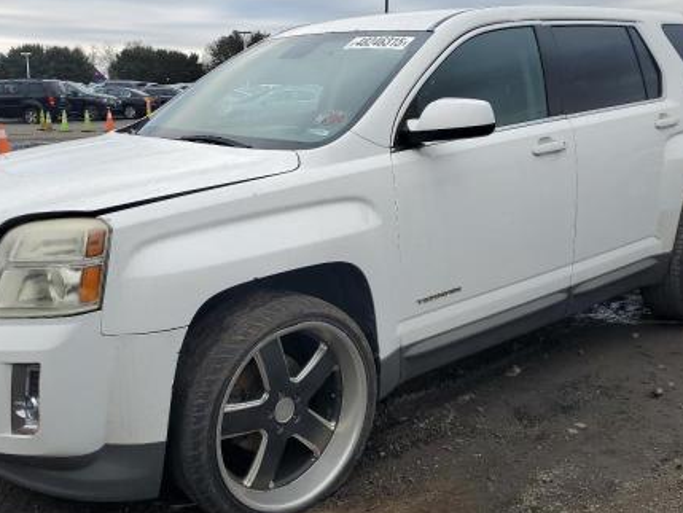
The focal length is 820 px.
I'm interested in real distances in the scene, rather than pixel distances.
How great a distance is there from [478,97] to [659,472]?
1.73 m

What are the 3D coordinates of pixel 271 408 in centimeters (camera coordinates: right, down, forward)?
(-25, 54, 291)

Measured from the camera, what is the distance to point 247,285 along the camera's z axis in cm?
280

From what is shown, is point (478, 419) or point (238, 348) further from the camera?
point (478, 419)

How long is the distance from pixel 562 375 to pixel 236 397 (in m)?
2.11

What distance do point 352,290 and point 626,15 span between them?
2.65m

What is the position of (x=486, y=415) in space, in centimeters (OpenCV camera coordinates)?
(67, 74, 386)

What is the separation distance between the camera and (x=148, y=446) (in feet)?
8.40

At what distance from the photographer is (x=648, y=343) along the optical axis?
4.85m

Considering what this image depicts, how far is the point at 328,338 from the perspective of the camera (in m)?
2.99

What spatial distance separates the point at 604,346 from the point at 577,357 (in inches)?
11.2

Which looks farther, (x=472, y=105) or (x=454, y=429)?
(x=454, y=429)

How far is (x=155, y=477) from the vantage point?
2618mm

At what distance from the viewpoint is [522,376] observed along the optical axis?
4.34 meters

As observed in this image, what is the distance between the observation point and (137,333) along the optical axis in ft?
8.07

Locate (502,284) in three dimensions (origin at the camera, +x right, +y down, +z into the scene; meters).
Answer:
(0.71, 0.12, 3.67)

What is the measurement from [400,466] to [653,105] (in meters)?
2.54

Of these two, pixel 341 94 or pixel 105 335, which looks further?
pixel 341 94

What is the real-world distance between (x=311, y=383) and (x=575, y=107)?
204cm

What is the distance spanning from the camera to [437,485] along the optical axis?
322 centimetres

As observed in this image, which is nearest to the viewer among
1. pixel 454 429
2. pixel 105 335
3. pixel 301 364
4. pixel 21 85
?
pixel 105 335

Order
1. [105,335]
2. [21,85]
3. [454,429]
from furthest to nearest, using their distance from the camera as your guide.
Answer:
[21,85], [454,429], [105,335]

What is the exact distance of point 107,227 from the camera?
2.43 metres
